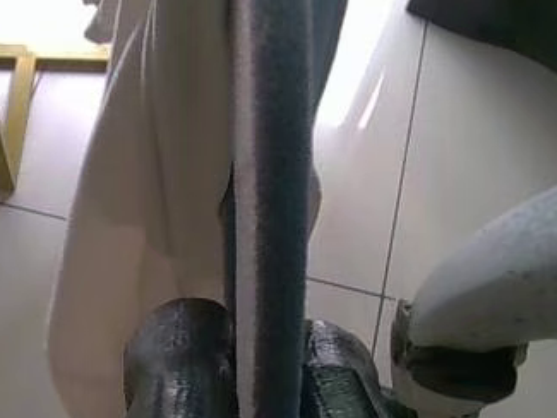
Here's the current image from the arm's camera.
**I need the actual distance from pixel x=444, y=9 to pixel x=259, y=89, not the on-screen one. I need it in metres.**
1.244 m

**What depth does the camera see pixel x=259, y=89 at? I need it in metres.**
0.062 m

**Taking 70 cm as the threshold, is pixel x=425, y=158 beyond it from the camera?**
Yes

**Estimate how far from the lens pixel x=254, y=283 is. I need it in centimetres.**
6.2 cm

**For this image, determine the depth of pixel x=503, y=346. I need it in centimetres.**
54.9 cm

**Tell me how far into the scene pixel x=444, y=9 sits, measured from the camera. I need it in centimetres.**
123.2 cm

